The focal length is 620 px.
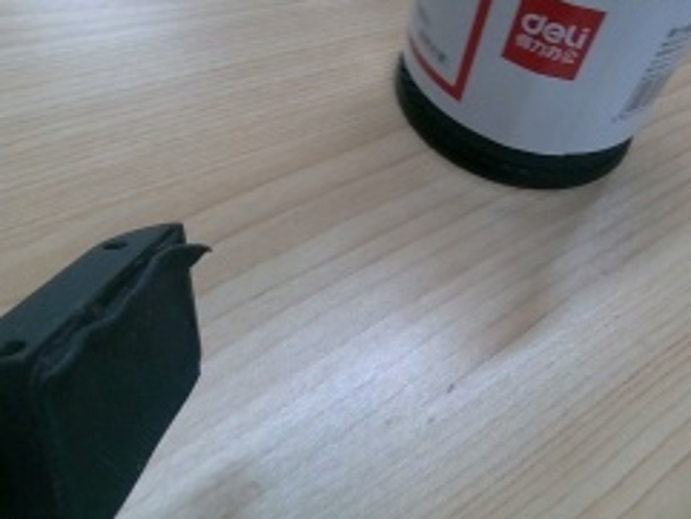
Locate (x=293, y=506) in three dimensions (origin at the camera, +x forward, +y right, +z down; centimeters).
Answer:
(13.2, -1.0, 5.2)

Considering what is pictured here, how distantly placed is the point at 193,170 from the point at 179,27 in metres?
0.063

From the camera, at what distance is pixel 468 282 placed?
166mm

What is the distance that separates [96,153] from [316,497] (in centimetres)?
11.1

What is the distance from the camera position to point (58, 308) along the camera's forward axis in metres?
0.075

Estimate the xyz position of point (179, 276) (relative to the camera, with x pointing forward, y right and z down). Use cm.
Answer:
(9.4, -2.4, 0.3)

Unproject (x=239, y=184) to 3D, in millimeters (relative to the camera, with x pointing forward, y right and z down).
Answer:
(179, -29, -21)

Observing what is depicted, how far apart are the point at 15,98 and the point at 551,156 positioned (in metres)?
0.154

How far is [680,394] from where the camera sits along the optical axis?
0.152 m

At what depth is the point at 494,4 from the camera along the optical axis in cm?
14.8

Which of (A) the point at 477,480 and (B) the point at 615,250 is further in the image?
(B) the point at 615,250

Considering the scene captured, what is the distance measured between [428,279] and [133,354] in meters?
0.097

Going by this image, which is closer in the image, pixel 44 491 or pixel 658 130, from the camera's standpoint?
pixel 44 491

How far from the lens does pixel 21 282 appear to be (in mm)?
156

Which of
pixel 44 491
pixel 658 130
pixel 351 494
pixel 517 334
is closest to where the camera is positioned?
pixel 44 491

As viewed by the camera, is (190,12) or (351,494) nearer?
(351,494)

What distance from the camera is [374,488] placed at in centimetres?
13.4

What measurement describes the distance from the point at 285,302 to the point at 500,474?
0.066 m

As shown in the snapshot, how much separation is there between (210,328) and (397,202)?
6.3cm

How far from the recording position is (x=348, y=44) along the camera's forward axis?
0.218 m

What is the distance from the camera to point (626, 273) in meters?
0.172

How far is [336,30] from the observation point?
0.221 metres

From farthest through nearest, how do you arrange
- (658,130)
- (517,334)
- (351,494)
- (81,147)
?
1. (658,130)
2. (81,147)
3. (517,334)
4. (351,494)
